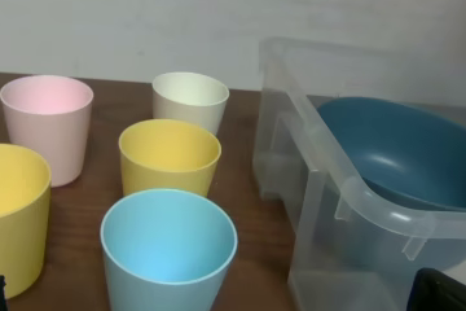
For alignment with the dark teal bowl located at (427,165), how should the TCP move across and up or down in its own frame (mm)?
right 218 / down 121

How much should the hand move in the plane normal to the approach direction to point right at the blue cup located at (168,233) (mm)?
left 20 / down 102

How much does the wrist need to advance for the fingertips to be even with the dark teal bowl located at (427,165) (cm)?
28.0

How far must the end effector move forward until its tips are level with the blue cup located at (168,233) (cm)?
15.2

